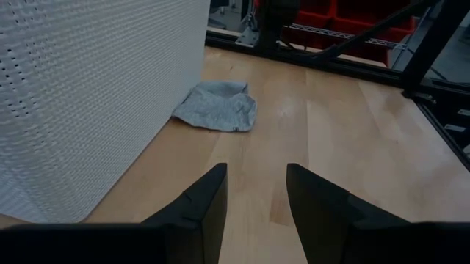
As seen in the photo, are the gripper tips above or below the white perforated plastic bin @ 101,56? Below
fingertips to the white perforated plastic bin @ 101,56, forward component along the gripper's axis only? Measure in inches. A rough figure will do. About 4 in
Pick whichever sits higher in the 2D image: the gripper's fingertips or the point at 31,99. The point at 31,99
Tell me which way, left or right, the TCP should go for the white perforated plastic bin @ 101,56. Left
